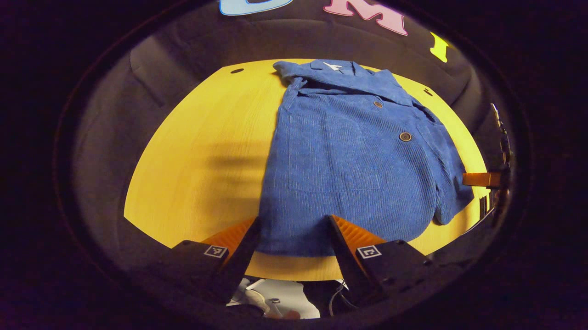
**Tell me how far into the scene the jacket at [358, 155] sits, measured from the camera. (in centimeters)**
Looks like 18.5 centimeters.

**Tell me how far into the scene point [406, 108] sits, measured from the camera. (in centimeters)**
Looks like 23.1 centimeters.

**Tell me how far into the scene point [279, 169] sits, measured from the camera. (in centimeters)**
Looks like 18.1 centimeters.

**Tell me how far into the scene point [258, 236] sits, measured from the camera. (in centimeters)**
Looks like 13.5 centimeters.

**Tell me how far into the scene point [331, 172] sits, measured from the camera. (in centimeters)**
Looks like 17.5 centimeters.

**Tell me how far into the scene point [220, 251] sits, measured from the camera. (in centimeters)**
Looks like 6.9 centimeters.

